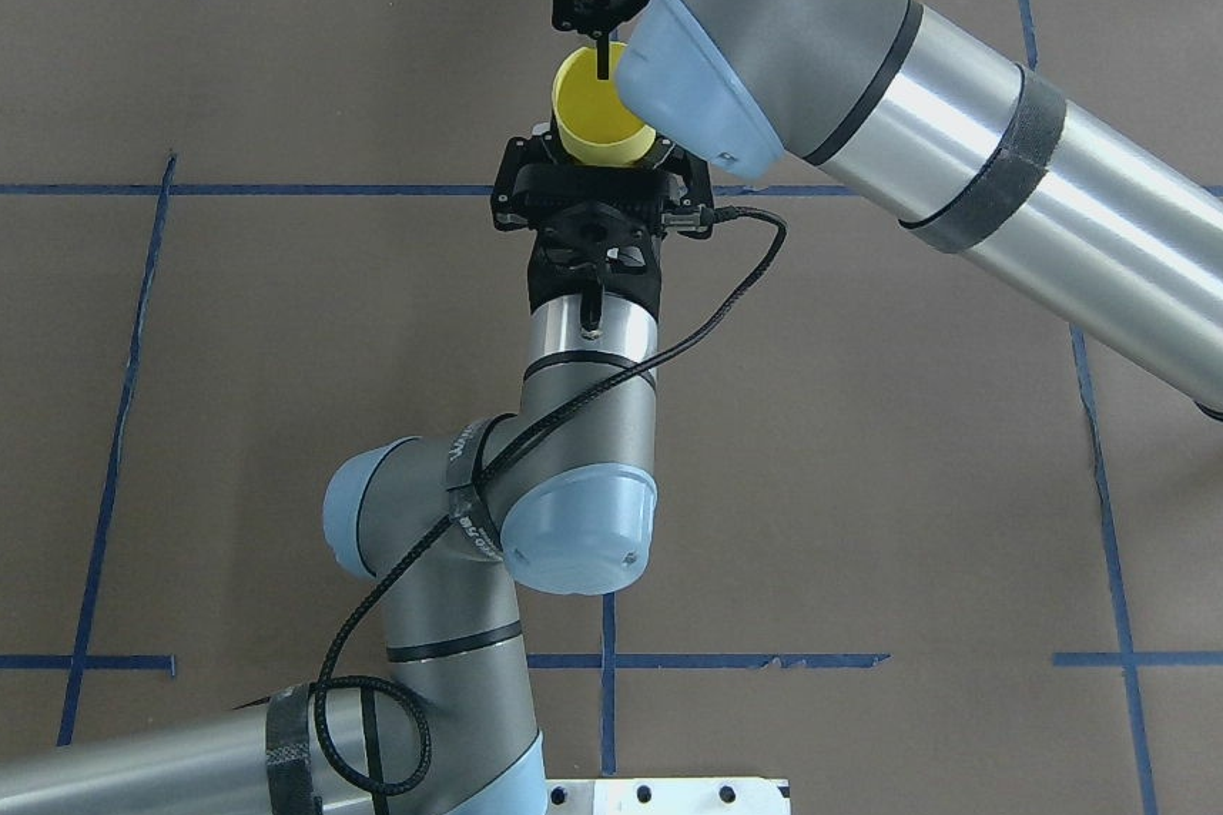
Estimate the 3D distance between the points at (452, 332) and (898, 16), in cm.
55.8
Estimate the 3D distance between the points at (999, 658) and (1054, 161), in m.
0.515
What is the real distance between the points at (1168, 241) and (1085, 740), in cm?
50.8
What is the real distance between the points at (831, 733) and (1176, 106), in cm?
65.0
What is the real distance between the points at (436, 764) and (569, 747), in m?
0.246
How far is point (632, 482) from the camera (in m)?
0.503
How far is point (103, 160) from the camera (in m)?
0.902
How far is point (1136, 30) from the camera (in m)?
0.967
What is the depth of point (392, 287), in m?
0.863
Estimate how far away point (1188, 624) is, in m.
0.768
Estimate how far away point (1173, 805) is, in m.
0.728
